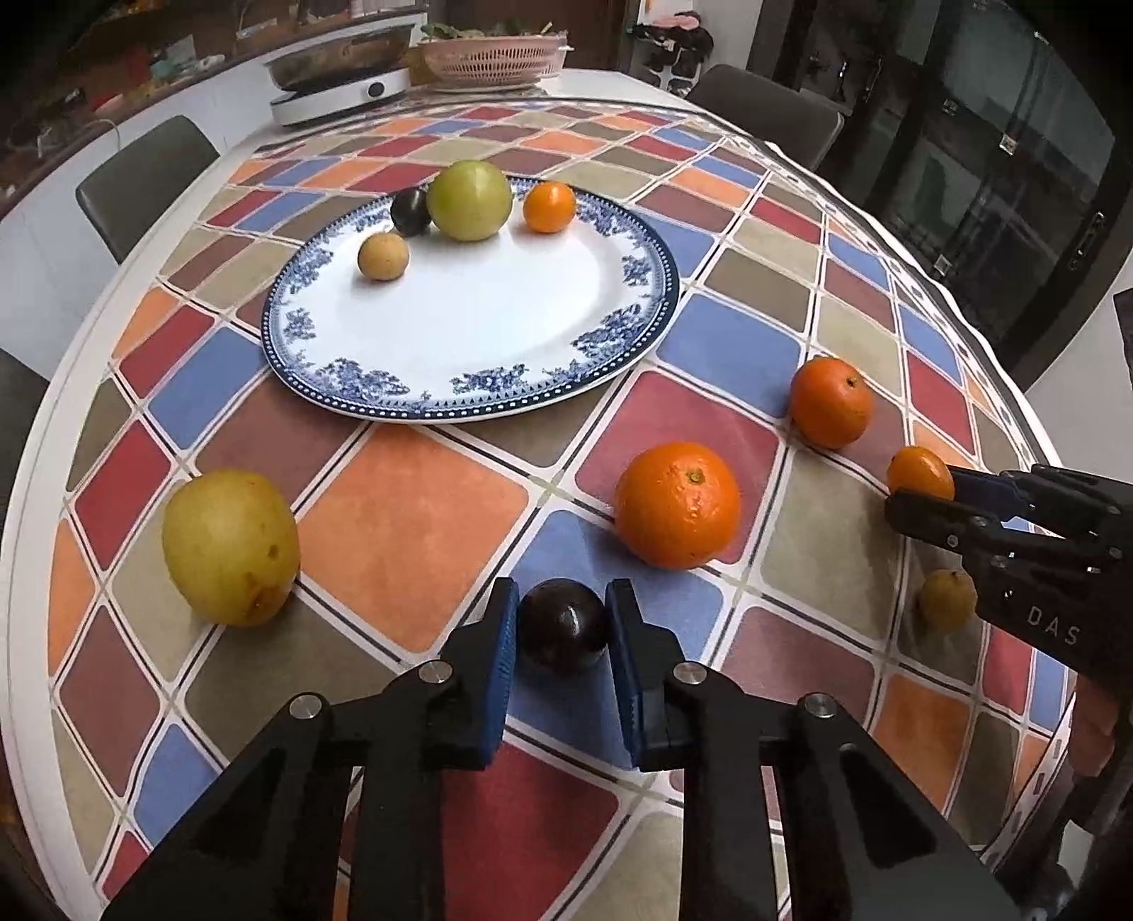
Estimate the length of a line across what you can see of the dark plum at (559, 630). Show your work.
True size ≈ 2.4 cm
Opposite edges: (542, 665), (584, 584)
Apparent size = √((584 - 542)² + (665 - 584)²) = 91 px
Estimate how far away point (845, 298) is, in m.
0.242
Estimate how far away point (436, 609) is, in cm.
12.8
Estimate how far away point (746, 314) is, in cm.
21.2
